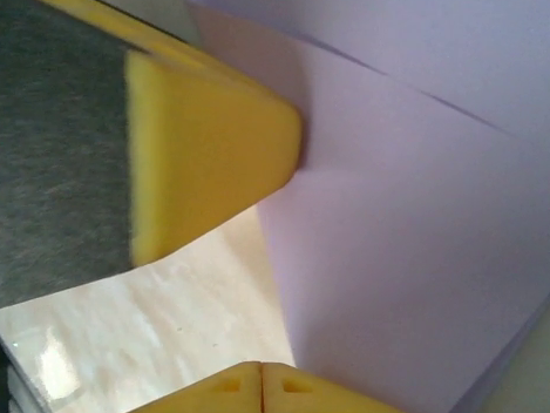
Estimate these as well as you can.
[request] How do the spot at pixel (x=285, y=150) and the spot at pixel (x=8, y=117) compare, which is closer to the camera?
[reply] It looks like the spot at pixel (x=8, y=117) is nearer.
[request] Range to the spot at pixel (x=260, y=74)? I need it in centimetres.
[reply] Roughly 10.3 cm.
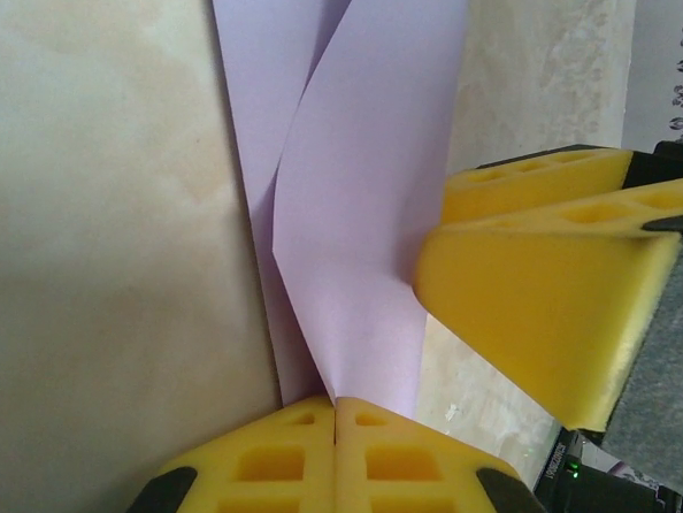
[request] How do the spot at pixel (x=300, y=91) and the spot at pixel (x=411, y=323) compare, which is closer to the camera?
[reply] It looks like the spot at pixel (x=300, y=91) is nearer.
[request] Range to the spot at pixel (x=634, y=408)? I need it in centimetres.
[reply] Roughly 7.0 cm.
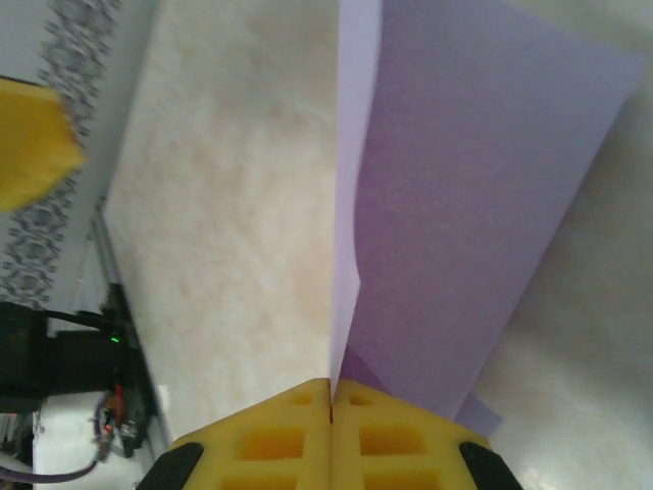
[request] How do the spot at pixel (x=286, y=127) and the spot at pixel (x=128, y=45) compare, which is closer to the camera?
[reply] It looks like the spot at pixel (x=286, y=127) is nearer.
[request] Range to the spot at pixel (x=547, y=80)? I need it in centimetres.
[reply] Roughly 12.7 cm.
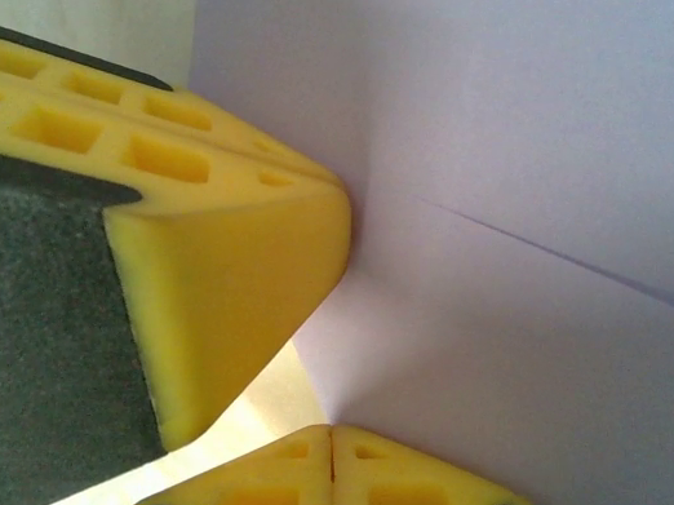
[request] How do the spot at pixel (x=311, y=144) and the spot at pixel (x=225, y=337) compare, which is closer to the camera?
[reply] It looks like the spot at pixel (x=225, y=337) is nearer.
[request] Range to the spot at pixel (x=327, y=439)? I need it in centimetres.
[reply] Roughly 8.3 cm.
